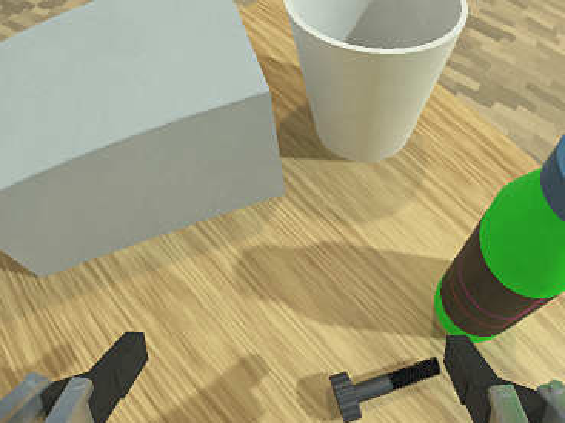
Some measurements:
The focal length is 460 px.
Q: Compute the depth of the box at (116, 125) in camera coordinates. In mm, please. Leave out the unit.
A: 190
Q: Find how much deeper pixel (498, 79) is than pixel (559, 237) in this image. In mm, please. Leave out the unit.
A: 178
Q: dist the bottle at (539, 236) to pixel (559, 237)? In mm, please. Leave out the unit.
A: 7
